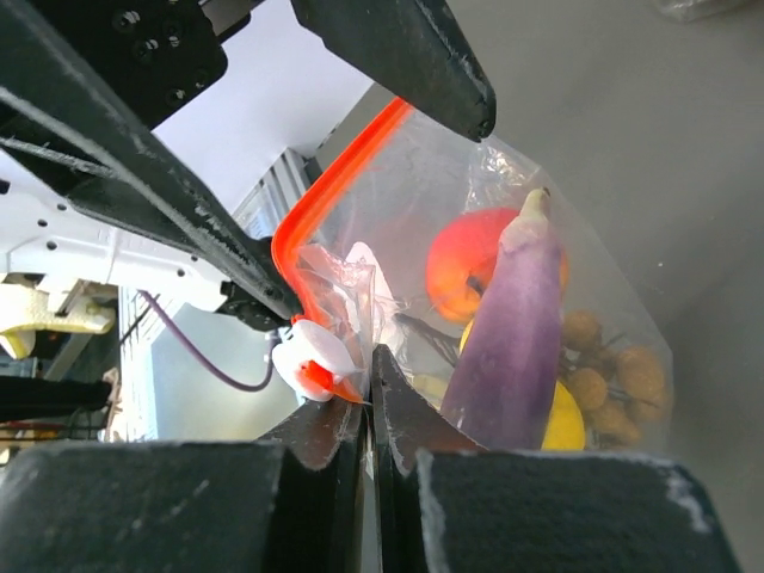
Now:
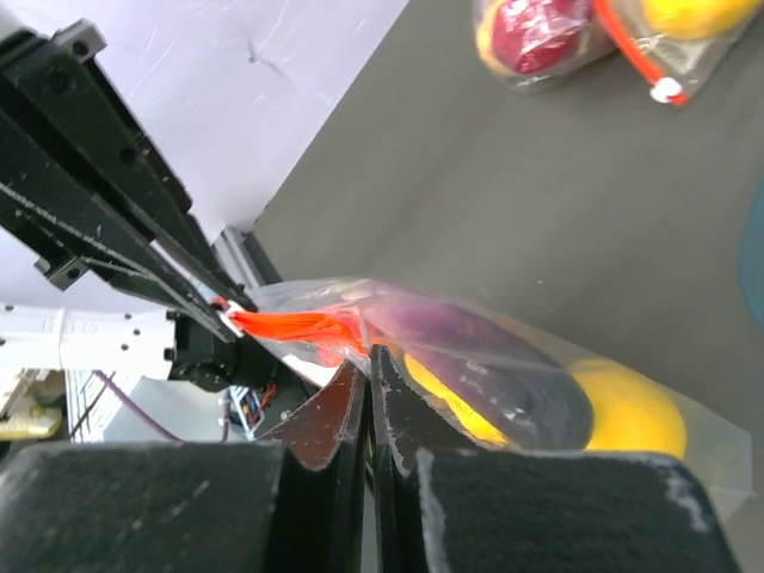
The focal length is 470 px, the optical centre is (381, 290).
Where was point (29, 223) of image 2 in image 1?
moved
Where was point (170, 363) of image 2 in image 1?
[225, 297]
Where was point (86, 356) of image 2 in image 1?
[134, 281]
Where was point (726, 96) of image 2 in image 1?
out of view
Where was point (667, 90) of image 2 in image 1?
out of view
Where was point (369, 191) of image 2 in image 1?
hidden
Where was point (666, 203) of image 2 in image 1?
out of view
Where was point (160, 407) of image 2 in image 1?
[206, 331]
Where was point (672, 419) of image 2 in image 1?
out of view
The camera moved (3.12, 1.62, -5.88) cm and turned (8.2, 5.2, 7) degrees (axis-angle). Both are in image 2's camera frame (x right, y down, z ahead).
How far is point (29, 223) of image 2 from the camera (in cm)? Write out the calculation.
In image 1: it moved, so can't triangulate
Estimated depth ≈ 20.2 cm
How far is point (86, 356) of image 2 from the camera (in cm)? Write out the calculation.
In image 1: (134, 281)
Lens distortion: small
Corrected for the turn = (134, 281) rotated by (-8.2, -5.2, -7) degrees = (78, 385)
Parallax in y = 385 - 356 = 29 px
Pixels from centre = 385 - 290 = 95 px
Depth = (focal length · move down - pixels from centre · move ahead) / parallax = (470 · 1.62 - 95 · (-5.88)) / 29 = (761.4 - (-558.6)) / 29 = 1320 / 29 = 45.5 cm
